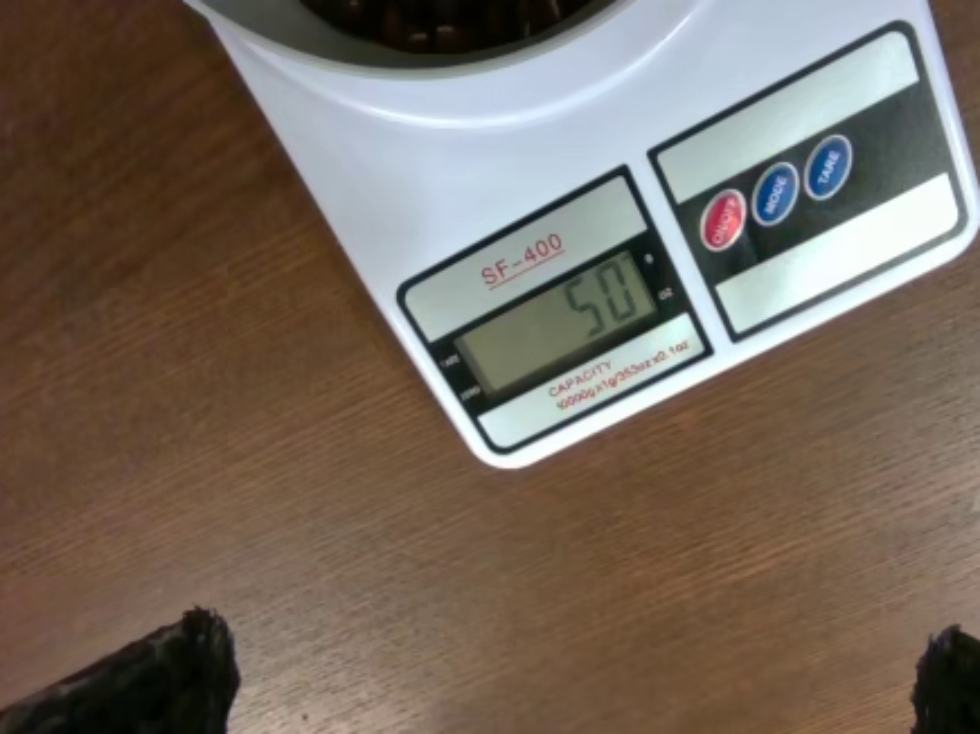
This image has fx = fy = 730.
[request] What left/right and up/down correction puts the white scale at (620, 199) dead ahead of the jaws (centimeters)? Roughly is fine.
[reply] Move the gripper 1 centimeter to the right and 4 centimeters up.
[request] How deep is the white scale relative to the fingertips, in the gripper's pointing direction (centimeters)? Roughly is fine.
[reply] Around 12 centimeters to go.
